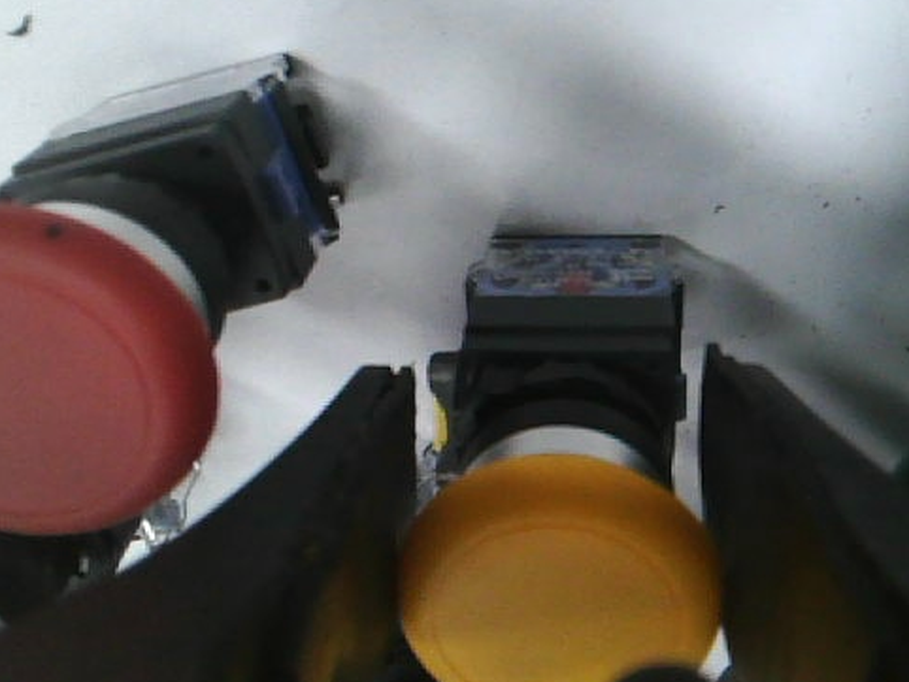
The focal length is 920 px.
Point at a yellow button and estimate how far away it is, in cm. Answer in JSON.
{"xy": [557, 573], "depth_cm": 10.3}
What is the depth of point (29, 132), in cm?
16.2
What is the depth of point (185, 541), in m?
0.078
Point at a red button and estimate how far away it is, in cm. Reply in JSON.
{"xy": [83, 362], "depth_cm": 9.3}
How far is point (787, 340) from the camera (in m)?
0.183
